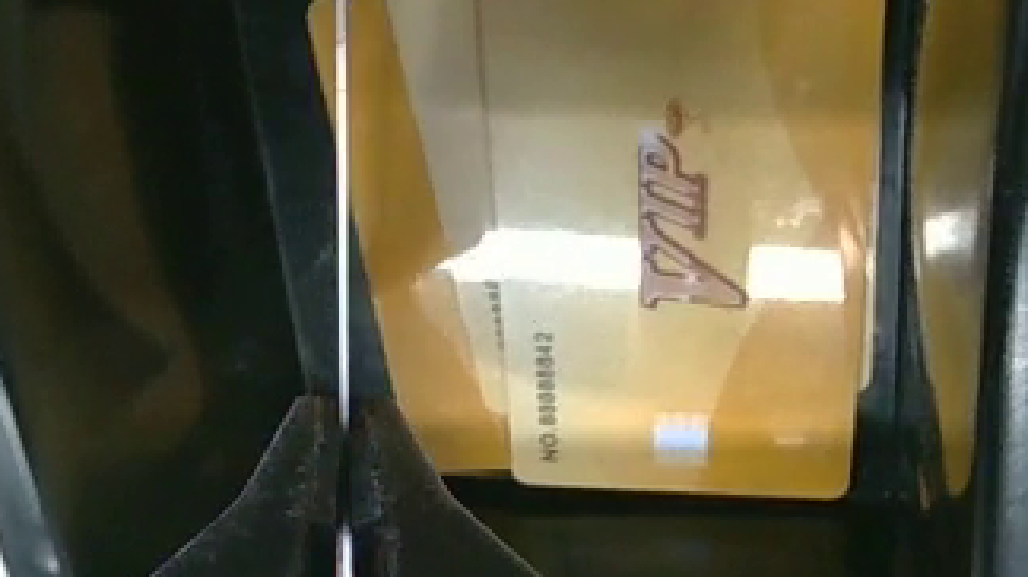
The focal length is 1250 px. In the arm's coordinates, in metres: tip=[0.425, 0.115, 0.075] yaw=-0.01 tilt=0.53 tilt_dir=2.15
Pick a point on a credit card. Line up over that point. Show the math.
Credit card: at (341, 147)
Spot straight below the gripper: (453, 246)
Offset right in the image ≈ -0.018 m
Offset up in the image ≈ 0.014 m
Image right, in the arm's axes = (cos(yaw), sin(yaw)) = (cos(-0.01), sin(-0.01)) = (1.000, -0.010)
Image up, in the arm's axes = (-sin(yaw), cos(yaw)) = (0.010, 1.000)
Move = offset right · image right + offset up · image up = -0.018 · (1.000, -0.010) + 0.014 · (0.010, 1.000) = (-0.018, 0.014) m
Goal = tip + move = (0.425, 0.115) + (-0.018, 0.014) = (0.407, 0.129) m
Distance to move = √((-0.018)² + 0.014²) = 0.023 m
Lined up before moving (within 0.02 m)? 0.023 ≥ 0.02, so no
